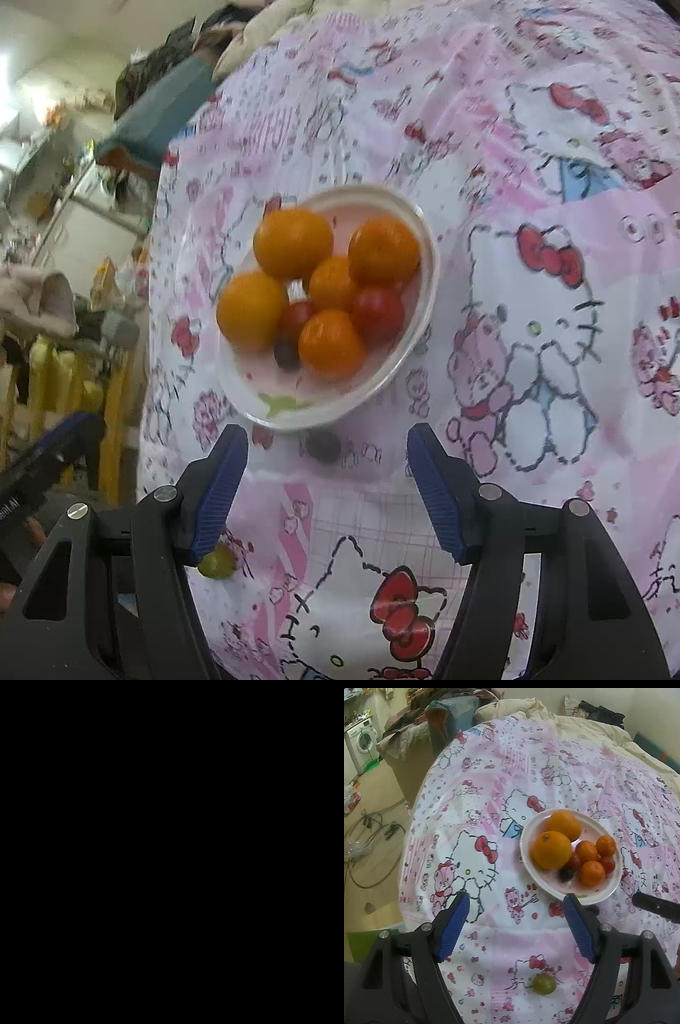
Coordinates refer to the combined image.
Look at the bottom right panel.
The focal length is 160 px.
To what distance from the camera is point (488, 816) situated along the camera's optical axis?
0.278m

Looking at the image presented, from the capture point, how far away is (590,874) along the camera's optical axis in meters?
0.231

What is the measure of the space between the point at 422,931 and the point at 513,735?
2.008 ft

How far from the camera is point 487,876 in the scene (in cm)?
22.0

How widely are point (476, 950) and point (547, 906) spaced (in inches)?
4.75

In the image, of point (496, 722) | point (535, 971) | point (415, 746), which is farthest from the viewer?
point (415, 746)

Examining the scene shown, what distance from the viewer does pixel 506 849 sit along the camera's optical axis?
25.9 centimetres

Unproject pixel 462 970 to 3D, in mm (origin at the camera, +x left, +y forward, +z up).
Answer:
(63, 155, -144)

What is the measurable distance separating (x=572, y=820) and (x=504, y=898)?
173 mm

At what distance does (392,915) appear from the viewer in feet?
1.533

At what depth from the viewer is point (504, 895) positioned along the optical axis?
0.713 feet

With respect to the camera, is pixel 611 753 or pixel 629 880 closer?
pixel 629 880

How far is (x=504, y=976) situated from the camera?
0.524ft

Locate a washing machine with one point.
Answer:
(364, 742)

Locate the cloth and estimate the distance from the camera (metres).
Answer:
[489, 791], 0.307 metres

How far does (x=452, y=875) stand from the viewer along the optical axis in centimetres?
21.6

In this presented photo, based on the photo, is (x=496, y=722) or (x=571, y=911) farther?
(x=496, y=722)

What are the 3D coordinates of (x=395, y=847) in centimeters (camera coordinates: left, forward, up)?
(71.0, 78.1, 5.0)

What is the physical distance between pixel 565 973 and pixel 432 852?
0.917 ft

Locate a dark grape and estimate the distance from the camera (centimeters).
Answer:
(566, 874), 24.5 centimeters

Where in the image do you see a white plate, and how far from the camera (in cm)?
(592, 893), 23.1 cm

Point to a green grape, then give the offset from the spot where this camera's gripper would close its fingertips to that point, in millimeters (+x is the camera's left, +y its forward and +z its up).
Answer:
(544, 984), offset (-36, 17, -127)
